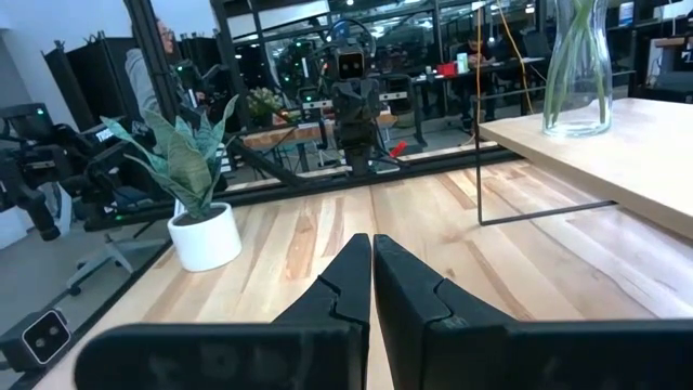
camera-to-pixel (78, 20) distance: 350.1 cm
estimated depth of pixel (252, 276): 48.5 cm
pixel (394, 278) distance from viewpoint: 7.9 cm
point-to-point distance pixel (78, 20)–pixel (277, 244): 429.5 cm
